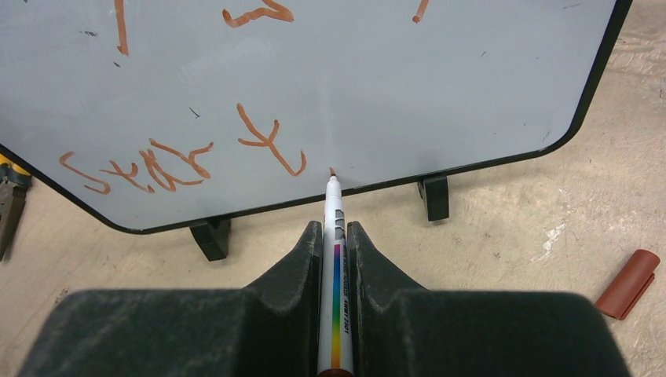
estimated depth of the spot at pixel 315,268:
0.12m
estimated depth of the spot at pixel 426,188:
0.20m
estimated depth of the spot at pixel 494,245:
0.20m
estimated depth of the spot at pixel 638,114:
0.21m
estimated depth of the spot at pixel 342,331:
0.09m
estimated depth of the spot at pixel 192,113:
0.16m
